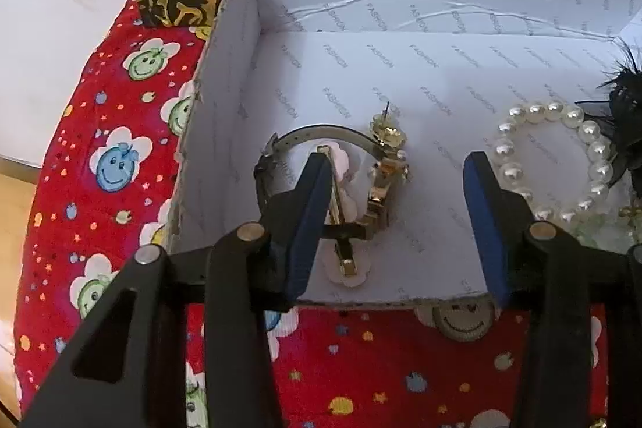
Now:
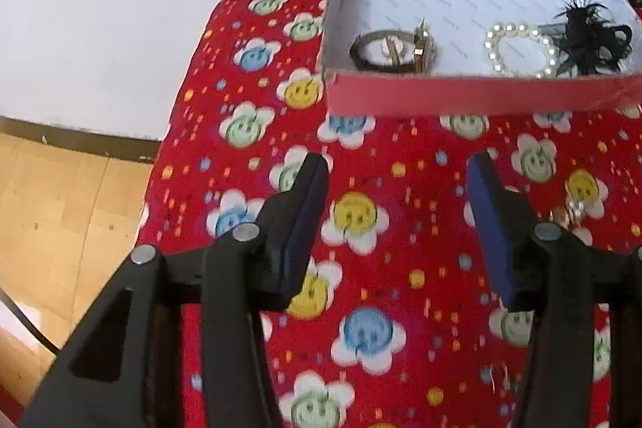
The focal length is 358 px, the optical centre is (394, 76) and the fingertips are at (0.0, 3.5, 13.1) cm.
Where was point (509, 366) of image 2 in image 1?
out of view
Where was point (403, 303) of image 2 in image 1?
out of view
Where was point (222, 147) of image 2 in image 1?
[74, 325]
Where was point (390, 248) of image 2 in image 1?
out of view
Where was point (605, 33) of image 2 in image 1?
out of view
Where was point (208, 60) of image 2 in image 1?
[61, 162]
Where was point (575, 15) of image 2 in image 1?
[639, 89]
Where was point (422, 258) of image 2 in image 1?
out of view
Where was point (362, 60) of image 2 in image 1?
[275, 193]
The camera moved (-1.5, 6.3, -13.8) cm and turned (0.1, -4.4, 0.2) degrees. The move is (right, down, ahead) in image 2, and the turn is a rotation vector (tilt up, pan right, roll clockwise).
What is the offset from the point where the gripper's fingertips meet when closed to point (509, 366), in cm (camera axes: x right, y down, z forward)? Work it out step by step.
Match in image 1: out of view, so can't triangulate
Estimated depth ≈ 14.3 cm
Right of the camera ≈ 6.4 cm
Down from the camera ≈ 16.2 cm
From the fingertips = (right, down, depth) − fingertips = (6.4, 16.2, 14.3) − (0.0, 3.5, 13.1) = (6.4, 12.7, 1.2) cm
Between the fingers? no
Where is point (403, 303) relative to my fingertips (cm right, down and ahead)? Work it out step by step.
Match in image 1: out of view, so can't triangulate
Estimated depth ≈ 17.1 cm
Right of the camera ≈ 0.5 cm
Down from the camera ≈ 12.7 cm
From the fingertips = (right, down, depth) − fingertips = (0.5, 12.7, 17.1) − (0.0, 3.5, 13.1) = (0.5, 9.2, 4.0) cm
Between the fingers? no
